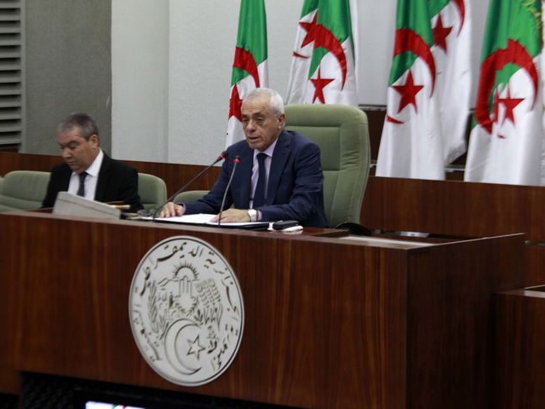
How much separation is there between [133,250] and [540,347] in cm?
120

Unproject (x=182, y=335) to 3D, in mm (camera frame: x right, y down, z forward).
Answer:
(-253, 368, 5976)

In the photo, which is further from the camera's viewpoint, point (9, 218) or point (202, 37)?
point (202, 37)

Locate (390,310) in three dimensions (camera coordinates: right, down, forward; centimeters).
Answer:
(30, 27, 540)

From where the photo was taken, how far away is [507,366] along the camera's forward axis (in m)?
6.19

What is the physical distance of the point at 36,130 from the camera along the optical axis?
15.8 meters

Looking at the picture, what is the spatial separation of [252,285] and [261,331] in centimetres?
13

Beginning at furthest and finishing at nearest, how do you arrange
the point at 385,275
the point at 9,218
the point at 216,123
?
the point at 216,123 > the point at 9,218 > the point at 385,275

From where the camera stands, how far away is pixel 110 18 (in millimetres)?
16876

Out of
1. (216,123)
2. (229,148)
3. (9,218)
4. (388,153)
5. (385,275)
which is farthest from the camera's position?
(216,123)

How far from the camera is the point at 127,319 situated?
613cm

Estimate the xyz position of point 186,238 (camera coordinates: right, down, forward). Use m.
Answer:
(-0.24, 0.09, 5.96)

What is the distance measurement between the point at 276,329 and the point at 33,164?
744cm

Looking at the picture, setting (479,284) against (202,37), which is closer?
(479,284)

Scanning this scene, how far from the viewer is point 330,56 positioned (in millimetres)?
13531

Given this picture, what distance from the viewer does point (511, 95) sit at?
12.0 meters

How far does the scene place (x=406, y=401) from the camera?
5.38 meters

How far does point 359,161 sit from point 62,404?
2.86m

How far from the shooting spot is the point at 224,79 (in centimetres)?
1703

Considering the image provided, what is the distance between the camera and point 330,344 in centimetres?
560

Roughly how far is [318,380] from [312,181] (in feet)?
9.63

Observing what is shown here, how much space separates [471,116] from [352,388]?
823cm
